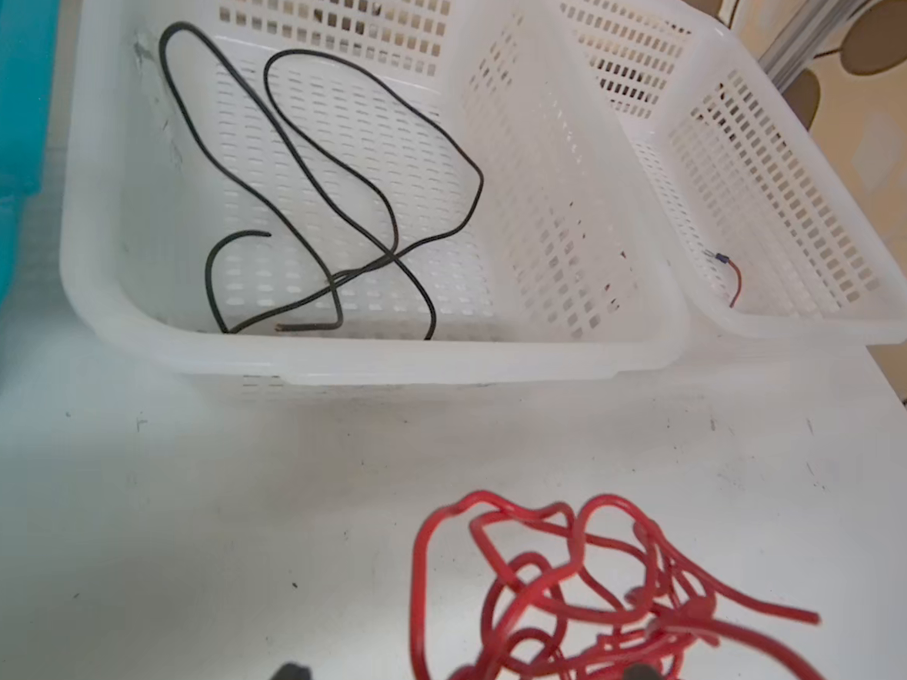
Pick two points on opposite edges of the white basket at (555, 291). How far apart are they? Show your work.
Physical size ≈ 27.3 cm
Edge pixels: (68, 162), (635, 162)
Apparent size = 635 - 68 = 567 px
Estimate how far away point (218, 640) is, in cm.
21.6
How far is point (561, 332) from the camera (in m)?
0.325
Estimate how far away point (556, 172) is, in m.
0.338
